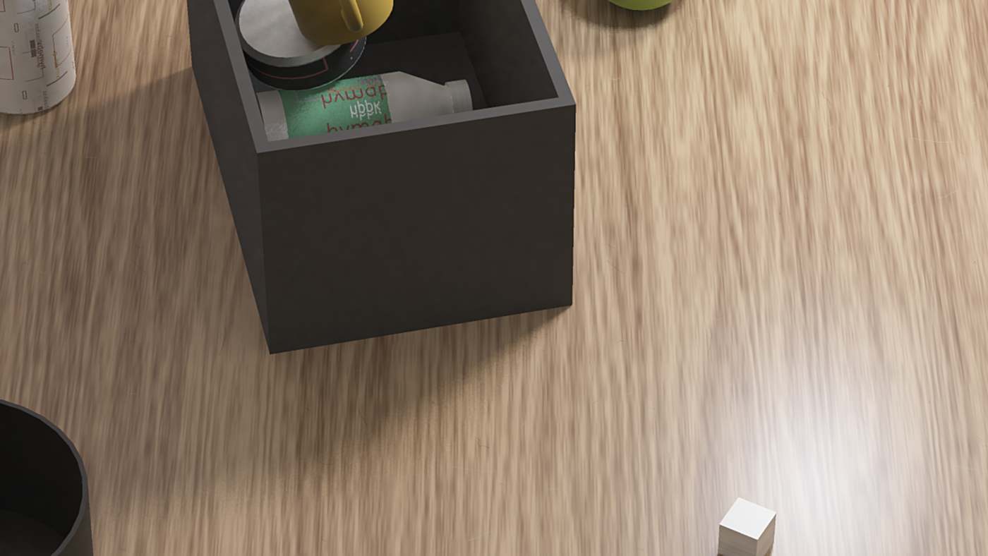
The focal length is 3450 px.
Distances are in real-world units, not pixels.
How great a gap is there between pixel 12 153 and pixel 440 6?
318mm

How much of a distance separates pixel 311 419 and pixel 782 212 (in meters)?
0.365

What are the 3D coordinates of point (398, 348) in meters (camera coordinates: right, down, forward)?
(-0.061, 0.045, 2.215)

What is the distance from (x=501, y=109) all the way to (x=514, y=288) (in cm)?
14.7

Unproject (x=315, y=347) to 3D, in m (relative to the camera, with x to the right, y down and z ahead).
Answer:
(-0.115, 0.045, 2.216)

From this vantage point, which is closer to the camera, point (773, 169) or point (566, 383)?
point (566, 383)

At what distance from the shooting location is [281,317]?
219.2 cm

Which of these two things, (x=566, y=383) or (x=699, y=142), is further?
(x=699, y=142)

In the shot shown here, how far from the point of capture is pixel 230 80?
218.2cm

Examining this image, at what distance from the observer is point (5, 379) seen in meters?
2.195

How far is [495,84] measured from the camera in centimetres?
234.2

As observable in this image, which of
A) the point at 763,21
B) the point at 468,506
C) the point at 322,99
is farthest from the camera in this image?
the point at 763,21

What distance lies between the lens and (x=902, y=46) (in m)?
2.441

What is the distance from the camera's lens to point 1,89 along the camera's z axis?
236.7cm

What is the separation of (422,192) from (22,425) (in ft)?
0.957

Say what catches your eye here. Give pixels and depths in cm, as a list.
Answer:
- can [288,49]: 229.4 cm

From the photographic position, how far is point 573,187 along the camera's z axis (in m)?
2.175

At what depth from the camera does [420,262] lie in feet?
7.178
